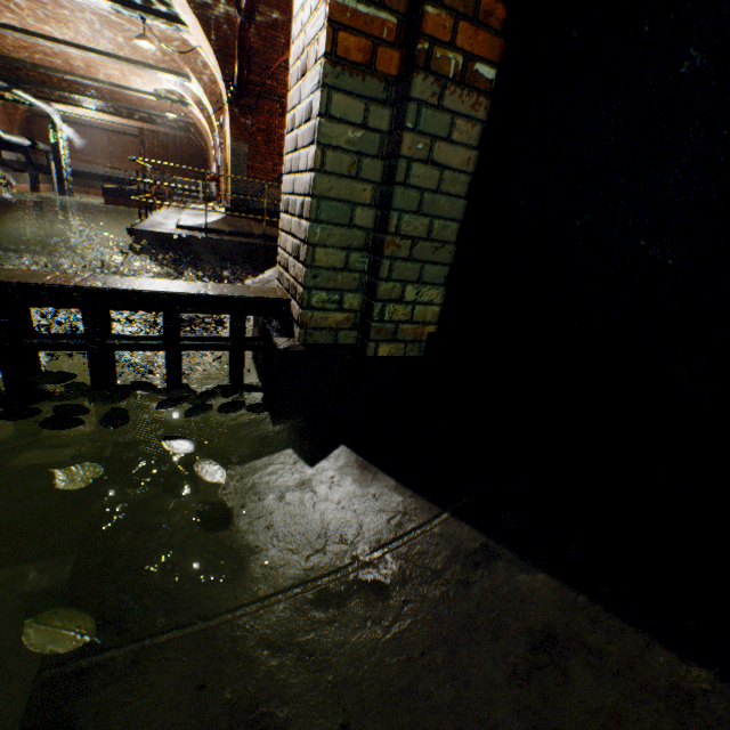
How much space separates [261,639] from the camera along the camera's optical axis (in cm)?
92

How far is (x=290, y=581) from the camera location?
106cm

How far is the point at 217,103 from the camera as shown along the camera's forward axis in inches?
488

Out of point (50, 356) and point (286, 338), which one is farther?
point (50, 356)

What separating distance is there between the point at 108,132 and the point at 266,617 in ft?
153

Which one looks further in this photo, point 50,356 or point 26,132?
point 26,132

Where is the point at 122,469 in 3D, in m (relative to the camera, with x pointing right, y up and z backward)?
(-0.95, -0.41, -1.43)

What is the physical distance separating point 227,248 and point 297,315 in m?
7.61

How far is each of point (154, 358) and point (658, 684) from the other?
8.62ft

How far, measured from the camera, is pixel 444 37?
50.7 inches

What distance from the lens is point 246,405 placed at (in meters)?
1.91

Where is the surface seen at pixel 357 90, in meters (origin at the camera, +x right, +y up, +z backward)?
(-0.03, 1.05, -1.39)

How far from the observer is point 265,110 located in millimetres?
9484

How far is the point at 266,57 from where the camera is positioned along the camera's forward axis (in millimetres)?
8469

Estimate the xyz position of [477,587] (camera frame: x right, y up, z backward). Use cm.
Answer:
(30, -59, -97)

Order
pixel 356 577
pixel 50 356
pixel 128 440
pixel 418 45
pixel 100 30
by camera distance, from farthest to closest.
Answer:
1. pixel 100 30
2. pixel 50 356
3. pixel 128 440
4. pixel 418 45
5. pixel 356 577

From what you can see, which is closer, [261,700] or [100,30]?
[261,700]

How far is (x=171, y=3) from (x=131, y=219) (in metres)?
24.3

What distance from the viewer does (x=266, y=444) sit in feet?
5.33

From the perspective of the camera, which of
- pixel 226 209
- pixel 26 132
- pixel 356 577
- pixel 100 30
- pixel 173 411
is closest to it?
pixel 356 577

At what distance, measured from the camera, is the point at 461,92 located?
1387mm

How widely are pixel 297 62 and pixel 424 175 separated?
2.83ft

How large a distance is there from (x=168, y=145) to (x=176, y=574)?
118 ft
